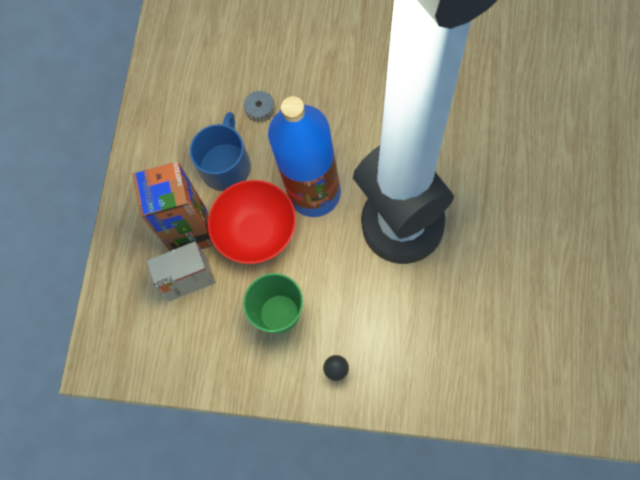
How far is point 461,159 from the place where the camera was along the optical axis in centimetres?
145.8

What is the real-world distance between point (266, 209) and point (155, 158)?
22.0cm

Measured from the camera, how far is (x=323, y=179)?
1.318 meters

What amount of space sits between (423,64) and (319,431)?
142.4 centimetres

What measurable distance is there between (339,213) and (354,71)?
0.263 metres

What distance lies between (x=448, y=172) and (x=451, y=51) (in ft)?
1.889

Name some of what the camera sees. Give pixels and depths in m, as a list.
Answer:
- gear [259, 106]: 1.521 m
- box [172, 206]: 1.262 m

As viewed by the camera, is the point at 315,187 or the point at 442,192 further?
the point at 315,187

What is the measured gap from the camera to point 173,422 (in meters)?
2.203

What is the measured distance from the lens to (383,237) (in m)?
1.391

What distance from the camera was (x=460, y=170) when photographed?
145.2cm

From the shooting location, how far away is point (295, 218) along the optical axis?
1400 mm

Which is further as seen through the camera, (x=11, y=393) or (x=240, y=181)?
(x=11, y=393)

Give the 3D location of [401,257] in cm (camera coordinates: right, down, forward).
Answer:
(12.8, 2.7, 138.0)

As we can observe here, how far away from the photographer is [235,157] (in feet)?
4.893

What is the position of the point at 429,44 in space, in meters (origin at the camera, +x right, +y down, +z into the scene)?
(0.108, -0.192, 0.867)

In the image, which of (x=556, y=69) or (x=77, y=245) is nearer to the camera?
(x=556, y=69)

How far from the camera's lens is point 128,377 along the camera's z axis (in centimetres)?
139.2
